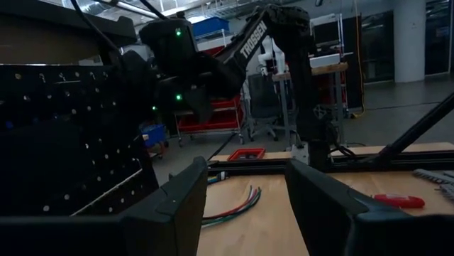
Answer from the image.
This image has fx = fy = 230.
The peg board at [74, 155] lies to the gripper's left.
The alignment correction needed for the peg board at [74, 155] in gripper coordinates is 185mm to the left and 60mm down.
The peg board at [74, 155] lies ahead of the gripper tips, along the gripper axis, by 135mm.
